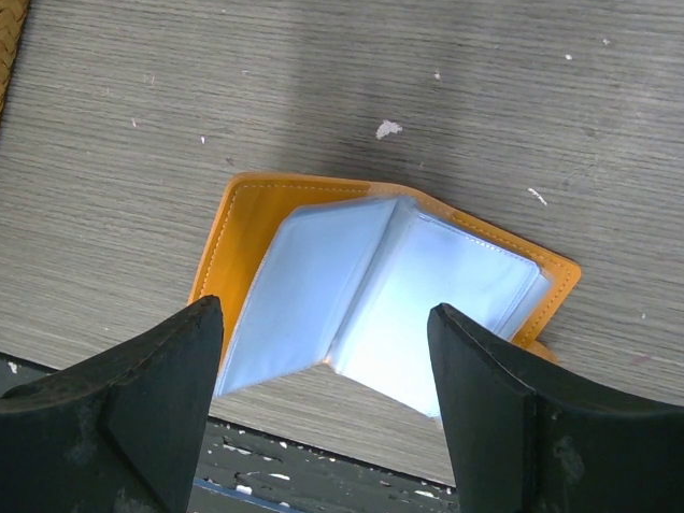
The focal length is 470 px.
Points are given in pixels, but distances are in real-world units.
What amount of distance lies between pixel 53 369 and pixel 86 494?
0.29m

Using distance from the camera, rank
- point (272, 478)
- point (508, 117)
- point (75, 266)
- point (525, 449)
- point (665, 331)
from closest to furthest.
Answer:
1. point (525, 449)
2. point (508, 117)
3. point (665, 331)
4. point (75, 266)
5. point (272, 478)

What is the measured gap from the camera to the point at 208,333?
0.13 meters

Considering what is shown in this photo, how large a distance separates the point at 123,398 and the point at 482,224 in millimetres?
153

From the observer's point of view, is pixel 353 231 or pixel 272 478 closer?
pixel 353 231

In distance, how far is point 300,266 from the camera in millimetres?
172

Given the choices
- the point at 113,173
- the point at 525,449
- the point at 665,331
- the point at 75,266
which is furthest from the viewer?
the point at 75,266

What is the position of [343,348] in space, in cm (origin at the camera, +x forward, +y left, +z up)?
(22.5, -0.1, -4.5)

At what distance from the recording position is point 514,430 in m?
0.08

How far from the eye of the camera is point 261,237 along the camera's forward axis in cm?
15.5

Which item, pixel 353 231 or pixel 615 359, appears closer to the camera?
pixel 353 231

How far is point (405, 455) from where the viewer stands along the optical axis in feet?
0.86

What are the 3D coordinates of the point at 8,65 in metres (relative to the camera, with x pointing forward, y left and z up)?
(0.203, 0.149, 0.086)

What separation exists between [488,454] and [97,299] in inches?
9.64

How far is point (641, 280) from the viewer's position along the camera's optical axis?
0.19 metres

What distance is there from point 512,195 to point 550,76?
4.5cm

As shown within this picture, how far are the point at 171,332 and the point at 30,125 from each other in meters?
0.18

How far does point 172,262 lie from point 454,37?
0.559 feet

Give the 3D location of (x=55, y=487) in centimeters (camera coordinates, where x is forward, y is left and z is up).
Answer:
(6.1, 3.8, -3.1)

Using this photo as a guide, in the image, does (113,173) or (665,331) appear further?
(113,173)

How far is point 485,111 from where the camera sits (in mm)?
176

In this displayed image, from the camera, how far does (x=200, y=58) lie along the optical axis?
19.1 cm

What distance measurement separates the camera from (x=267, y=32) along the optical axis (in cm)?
18.1
